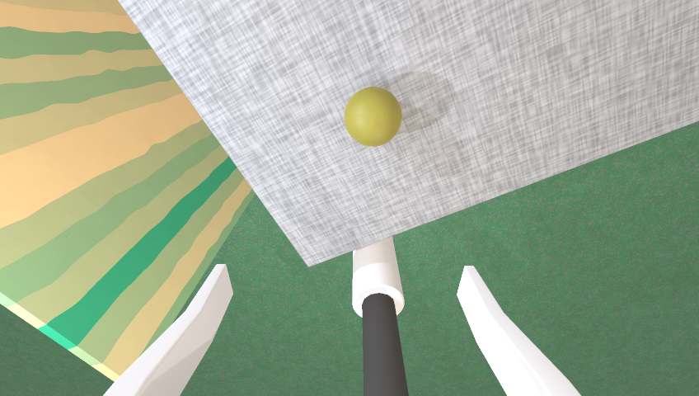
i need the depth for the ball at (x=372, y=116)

31.0 cm

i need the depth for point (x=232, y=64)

34.9 cm

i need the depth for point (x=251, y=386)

227.4 cm

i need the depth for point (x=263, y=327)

194.7 cm

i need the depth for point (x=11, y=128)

45.2 cm

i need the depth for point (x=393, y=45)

33.6 cm

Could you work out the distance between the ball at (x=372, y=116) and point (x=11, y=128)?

56.2 cm

